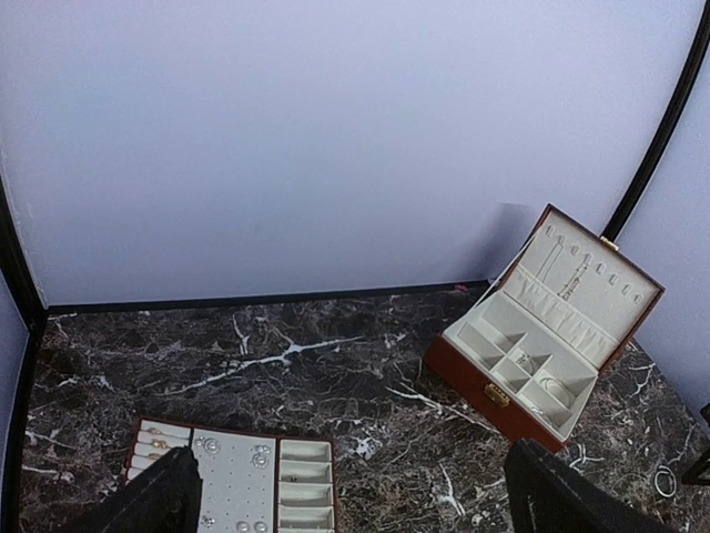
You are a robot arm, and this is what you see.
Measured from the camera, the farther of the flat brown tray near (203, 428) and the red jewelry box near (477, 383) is the red jewelry box.
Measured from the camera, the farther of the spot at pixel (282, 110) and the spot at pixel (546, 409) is the spot at pixel (546, 409).
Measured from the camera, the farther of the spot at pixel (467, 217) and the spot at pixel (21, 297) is the spot at pixel (467, 217).
